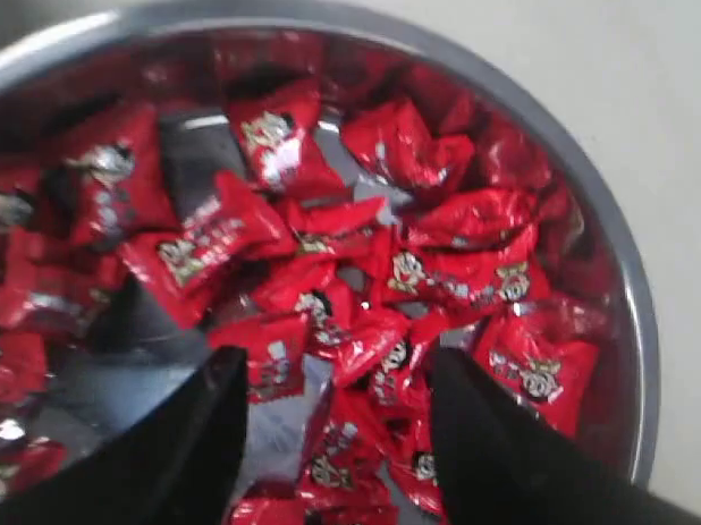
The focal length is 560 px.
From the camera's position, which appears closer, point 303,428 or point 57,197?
point 57,197

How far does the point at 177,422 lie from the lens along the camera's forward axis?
0.085 m

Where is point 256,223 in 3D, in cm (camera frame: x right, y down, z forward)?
(-2.7, -1.1, 15.8)

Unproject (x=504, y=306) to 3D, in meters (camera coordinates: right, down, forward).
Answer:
(0.051, 0.014, 0.186)

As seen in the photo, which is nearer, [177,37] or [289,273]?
[177,37]

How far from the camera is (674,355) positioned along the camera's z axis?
0.236 m

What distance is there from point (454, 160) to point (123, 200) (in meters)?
0.094

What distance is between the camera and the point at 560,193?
0.169 m

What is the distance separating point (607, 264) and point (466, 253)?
0.043 metres

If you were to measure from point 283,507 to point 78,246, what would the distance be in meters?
0.098

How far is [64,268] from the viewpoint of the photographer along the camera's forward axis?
0.470ft

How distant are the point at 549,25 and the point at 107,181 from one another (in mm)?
157

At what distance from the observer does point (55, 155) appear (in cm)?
14.1

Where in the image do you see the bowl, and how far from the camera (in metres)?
(624, 279), 0.171 metres

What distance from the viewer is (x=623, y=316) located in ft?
0.578

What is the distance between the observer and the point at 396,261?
172 millimetres

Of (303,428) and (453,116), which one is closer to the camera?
(453,116)

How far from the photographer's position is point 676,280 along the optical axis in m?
0.230
